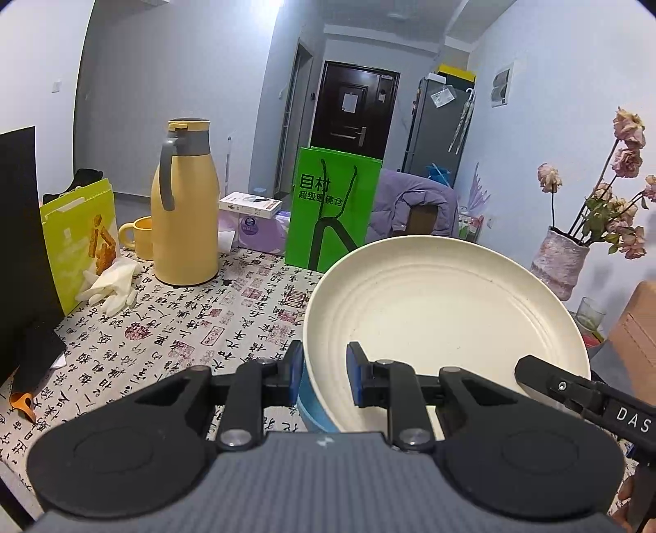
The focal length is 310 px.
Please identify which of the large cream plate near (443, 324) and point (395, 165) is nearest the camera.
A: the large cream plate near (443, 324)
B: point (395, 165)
A
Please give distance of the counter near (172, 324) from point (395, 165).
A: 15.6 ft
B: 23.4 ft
A
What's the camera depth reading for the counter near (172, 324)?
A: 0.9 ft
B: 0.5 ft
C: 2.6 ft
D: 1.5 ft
D
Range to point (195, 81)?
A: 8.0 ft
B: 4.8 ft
A
